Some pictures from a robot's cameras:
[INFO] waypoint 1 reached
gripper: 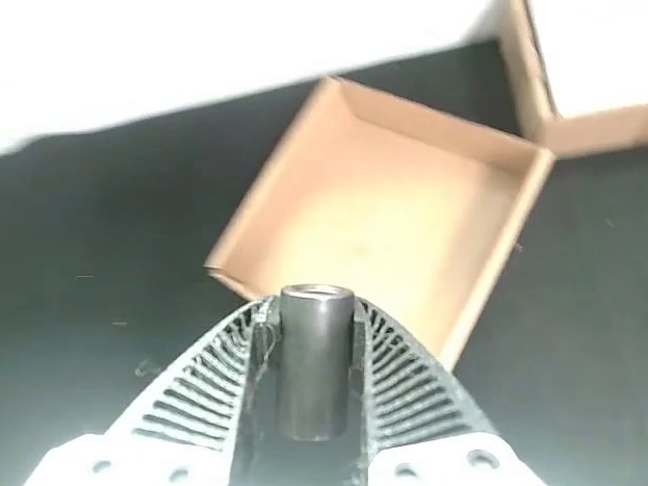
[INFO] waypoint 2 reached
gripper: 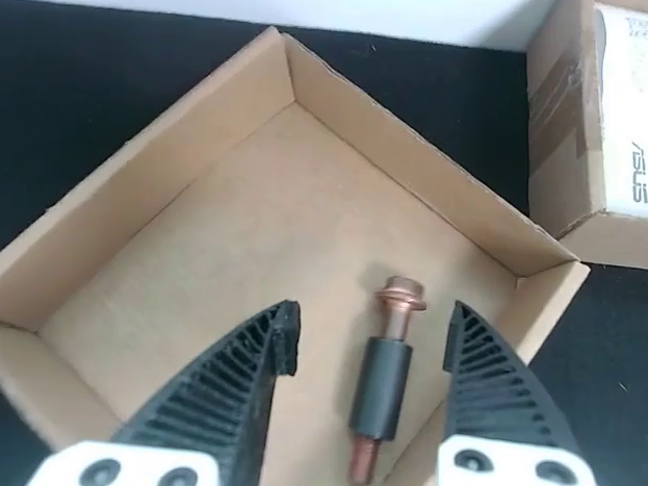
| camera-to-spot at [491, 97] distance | 245 mm |
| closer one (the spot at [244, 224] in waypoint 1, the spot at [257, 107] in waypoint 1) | the spot at [244, 224] in waypoint 1 |
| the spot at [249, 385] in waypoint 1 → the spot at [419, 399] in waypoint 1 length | 34 mm |
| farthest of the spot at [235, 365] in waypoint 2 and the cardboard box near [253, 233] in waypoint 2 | the cardboard box near [253, 233] in waypoint 2 |
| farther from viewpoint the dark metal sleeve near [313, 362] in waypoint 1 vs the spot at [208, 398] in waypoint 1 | the dark metal sleeve near [313, 362] in waypoint 1 |
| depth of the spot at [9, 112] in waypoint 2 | 239 mm |
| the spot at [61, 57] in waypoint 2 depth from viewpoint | 249 mm |
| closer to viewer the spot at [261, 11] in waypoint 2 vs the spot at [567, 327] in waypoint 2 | the spot at [567, 327] in waypoint 2 |
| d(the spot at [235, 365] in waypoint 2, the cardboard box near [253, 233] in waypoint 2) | 123 mm |
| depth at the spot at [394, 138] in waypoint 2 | 207 mm |
